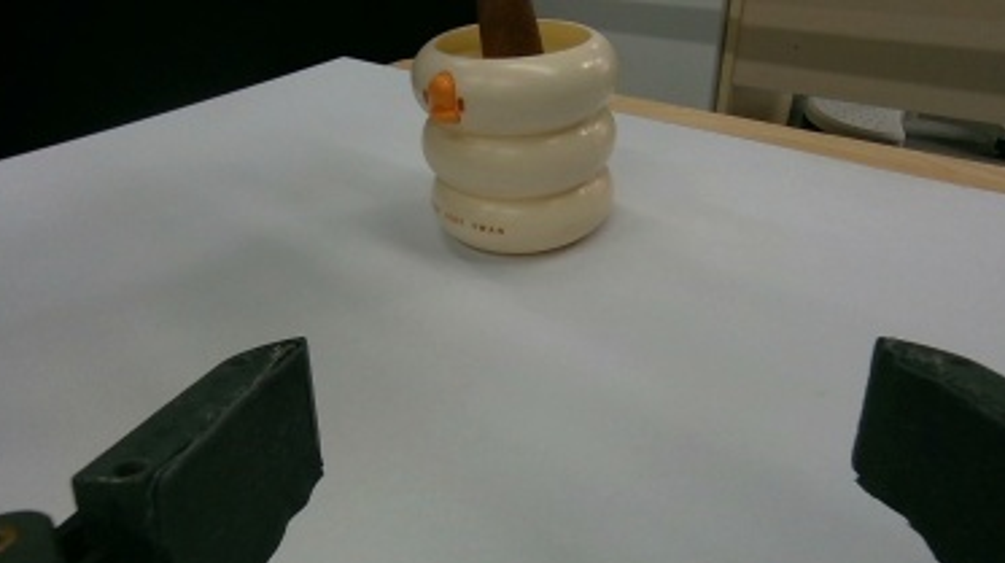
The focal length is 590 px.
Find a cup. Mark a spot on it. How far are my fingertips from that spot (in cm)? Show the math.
Where the fingertips would meet: at (578, 357), depth ~ 11.2 cm
Cup: at (518, 149), depth ~ 27.7 cm
Forward = object depth - fingertip depth = 27.7 - 11.2 = 16.5 cm
Right of the fingertips ~ -1.5 cm
Down from the fingertips ~ -8.8 cm
Straight-line distance = sqrt(forward**2 + right**2 + down**2) = sqrt(16.5**2 + (-1.5)**2 + (-8.8)**2) = 18.8 cm
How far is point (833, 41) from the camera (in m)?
1.255
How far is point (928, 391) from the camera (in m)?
0.078
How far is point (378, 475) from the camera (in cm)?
20.8
